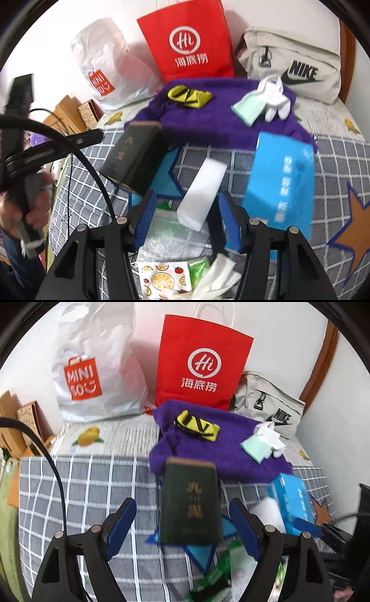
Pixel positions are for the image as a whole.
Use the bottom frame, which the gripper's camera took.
Q: Tell me the depth offset from the grey checked bed @ column 80, row 486 to the crumpled purple fleece towel @ column 208, row 445.
A: 4.7 in
Q: How distant is the crumpled purple fleece towel @ column 208, row 445 from the grey checked bed @ column 80, row 486?
A: 11.0 in
Q: How far into the scene is the stiff dark green hardback book @ column 190, row 500, counting from the camera?
A: 6.8 in
Q: How much further away from here is the spot at column 76, row 478 than the spot at column 130, row 554?
A: 1.5 in
Q: In this picture, how far from the camera is the spot at column 165, row 475?
A: 7.6 in
Q: Next: depth of the spot at column 233, row 372 minus depth of the spot at column 147, row 562.
A: 5.7 in
